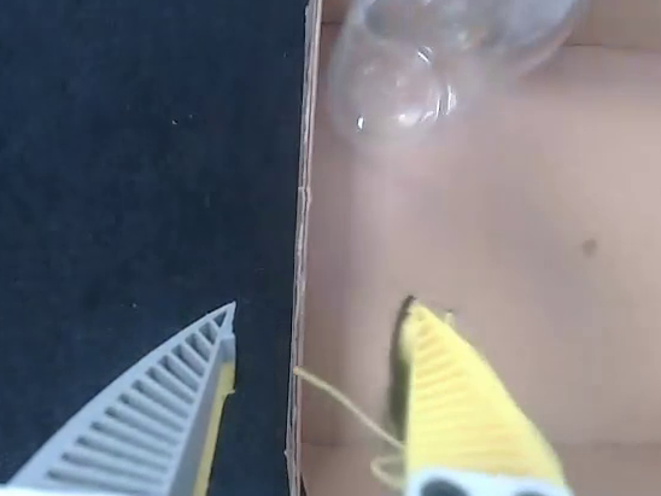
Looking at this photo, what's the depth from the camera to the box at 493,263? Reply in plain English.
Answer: About 19.0 centimetres from the camera.
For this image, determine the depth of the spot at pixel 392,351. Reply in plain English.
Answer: Approximately 18.4 centimetres.
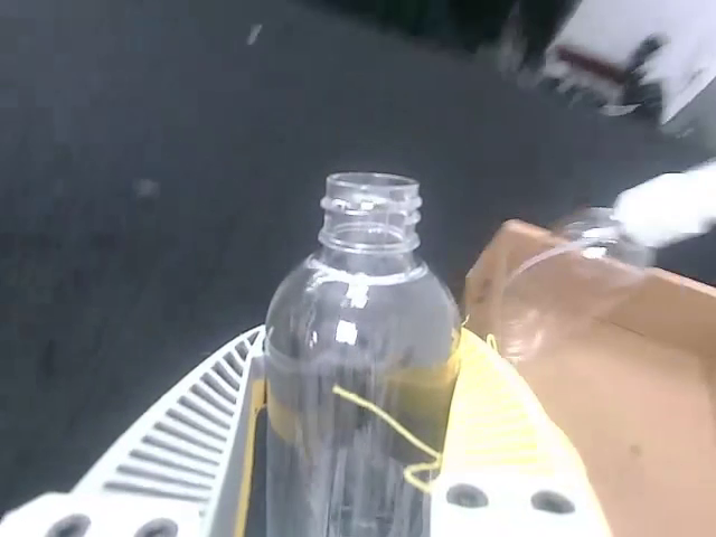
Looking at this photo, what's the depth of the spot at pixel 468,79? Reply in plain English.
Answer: About 42.6 centimetres from the camera.
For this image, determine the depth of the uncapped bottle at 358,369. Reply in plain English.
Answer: Approximately 10.3 centimetres.
